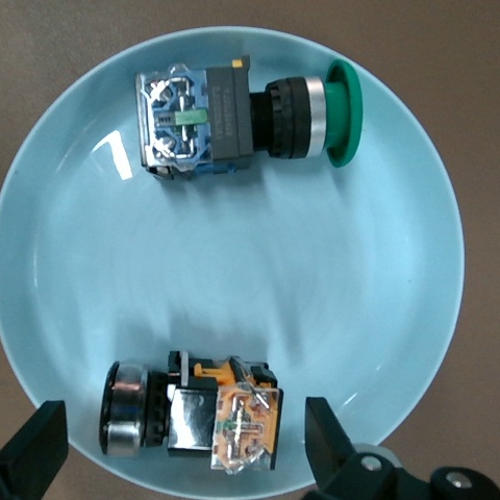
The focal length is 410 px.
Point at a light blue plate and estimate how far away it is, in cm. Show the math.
Position in the image: (318, 270)
Opposite edges: (21, 384), (430, 140)
Apparent span = √((430 − 21)² + (384 − 140)²) = 476 px
Real span ≈ 18.3 cm
Depth = focal length × real span / apparent span = 410 × 18.3 / 476 = 15.8 cm
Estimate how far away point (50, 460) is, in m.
0.136
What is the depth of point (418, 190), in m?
0.166
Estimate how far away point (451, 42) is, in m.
0.172
